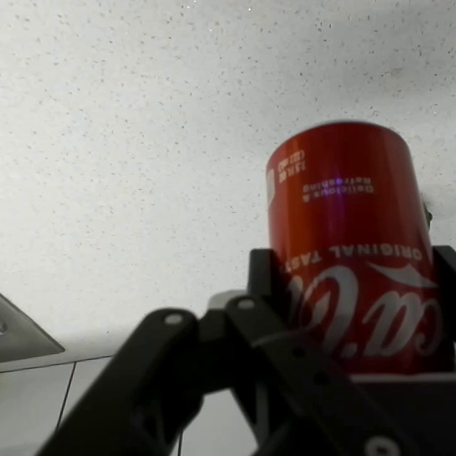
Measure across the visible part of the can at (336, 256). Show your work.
Actual size: about 5.0 cm
Endpoints: (278, 267), (429, 239)
Size in the image = sqrt((429 - 278)^2 + (267 - 239)^2) = 154 px
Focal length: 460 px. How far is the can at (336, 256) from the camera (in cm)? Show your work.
Distance = focal length * actual size / size in the image = 460 * 5.0 / 154 = 14.9 cm
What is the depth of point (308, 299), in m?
0.136
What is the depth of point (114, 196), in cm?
49.2
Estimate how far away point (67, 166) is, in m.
0.463
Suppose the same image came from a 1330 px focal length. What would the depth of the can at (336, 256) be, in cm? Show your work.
Distance = focal length * actual size / size in the image = 1330 * 5.0 / 154 = 43.2 cm
